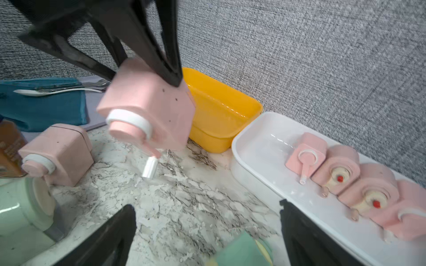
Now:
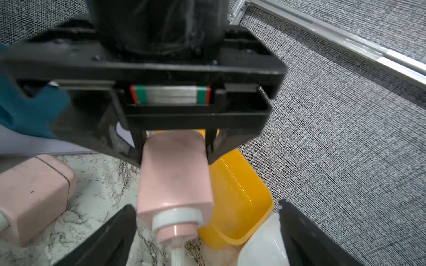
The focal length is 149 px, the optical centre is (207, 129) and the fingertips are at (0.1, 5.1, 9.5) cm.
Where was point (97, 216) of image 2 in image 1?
[119, 160]
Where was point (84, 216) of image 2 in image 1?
[109, 162]
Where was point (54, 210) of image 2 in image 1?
[84, 158]
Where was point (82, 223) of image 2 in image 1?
[110, 166]
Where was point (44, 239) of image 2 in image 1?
[87, 180]
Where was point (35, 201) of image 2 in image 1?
[63, 146]
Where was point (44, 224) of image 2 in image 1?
[82, 169]
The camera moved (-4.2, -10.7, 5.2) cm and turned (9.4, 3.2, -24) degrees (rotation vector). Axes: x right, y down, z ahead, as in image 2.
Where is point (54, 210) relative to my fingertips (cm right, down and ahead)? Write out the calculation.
Match in image 1: (84, 158)
Lens distortion: small
Without the rotation = (84, 158) rotated by (-9.4, -3.2, 24) degrees = (61, 127)
Shift in y = 127 − 210 = -83 px
Pixels from centre = 127 − 129 = -2 px
Depth = (focal length × move down − pixels from centre × move ahead) ÷ shift = (149 × (-10.7) − (-2) × 5.2) ÷ (-83) = (-1594.3 − (-10.4)) ÷ (-83) = -1583.9 ÷ (-83) = 19.1 cm
Right of the camera ≈ -19.6 cm
Down from the camera ≈ 9.8 cm
From the fingertips = (right, down, depth) − fingertips = (-19.6, 9.8, 19.1) − (0.1, 5.1, 9.5) = (-19.7, 4.7, 9.6) cm
If I closed now, would that point be between the fingertips? no
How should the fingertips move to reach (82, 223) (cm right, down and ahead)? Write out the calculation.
Match in image 1: (110, 166)
Lens distortion: small
Without the rotation = (110, 166) rotated by (-9.4, -3.2, 24) degrees = (82, 146)
Shift in y = 146 − 223 = -77 px
Pixels from centre = 146 − 129 = 17 px
Depth = (focal length × move down − pixels from centre × move ahead) ÷ shift = (149 × (-10.7) − 17 × 5.2) ÷ (-77) = (-1594.3 − 88.4) ÷ (-77) = -1682.7 ÷ (-77) = 21.9 cm
Right of the camera ≈ -18.4 cm
Down from the camera ≈ 13.0 cm
From the fingertips = (right, down, depth) − fingertips = (-18.4, 13.0, 21.9) − (0.1, 5.1, 9.5) = (-18.5, 7.9, 12.4) cm
If I closed now, would that point be between the fingertips? no
